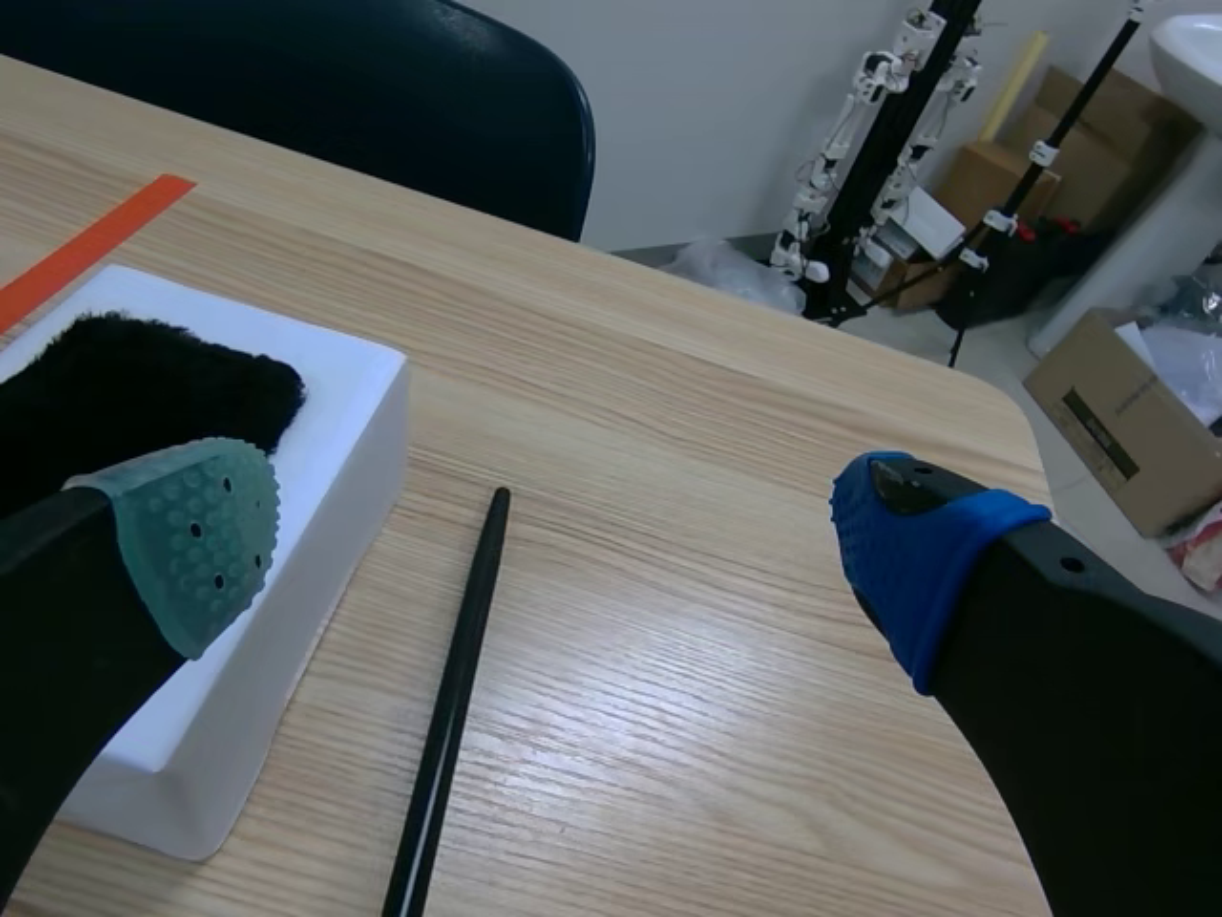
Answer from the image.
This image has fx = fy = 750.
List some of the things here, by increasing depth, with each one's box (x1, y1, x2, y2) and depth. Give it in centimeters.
- white box: [0, 266, 409, 860]; 17.8 cm
- black furry cloth: [0, 313, 306, 518]; 21.7 cm
- black stick: [382, 487, 510, 917]; 22.9 cm
- orange strip: [0, 174, 195, 334]; 36.0 cm
- dark blue chair: [0, 0, 594, 241]; 48.2 cm
- cardboard box: [1025, 311, 1222, 537]; 162.8 cm
- clear plastic bag: [661, 241, 804, 315]; 172.3 cm
- black tripod: [802, 4, 1144, 367]; 177.9 cm
- white box: [878, 187, 966, 260]; 178.3 cm
- cardboard box: [1002, 67, 1201, 231]; 179.3 cm
- cardboard box: [934, 141, 1060, 229]; 181.3 cm
- black stick: [939, 13, 1142, 369]; 189.7 cm

